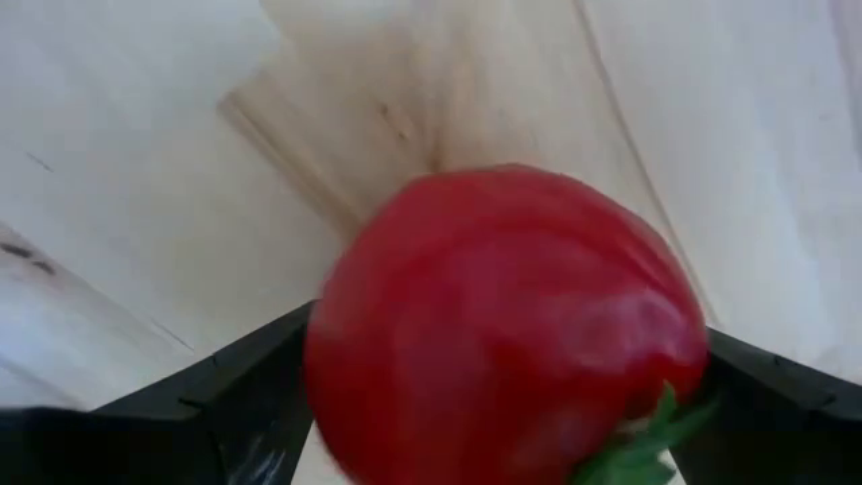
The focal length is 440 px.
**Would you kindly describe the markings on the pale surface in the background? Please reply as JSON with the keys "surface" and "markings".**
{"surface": "pale wood", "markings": "board seams and a few small dark knots or marks"}

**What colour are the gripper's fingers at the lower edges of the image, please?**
The gripper's fingers are black.

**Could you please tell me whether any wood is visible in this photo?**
Yes, there is a wooden surface in view.

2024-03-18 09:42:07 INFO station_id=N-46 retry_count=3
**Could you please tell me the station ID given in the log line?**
The station ID is N-46.

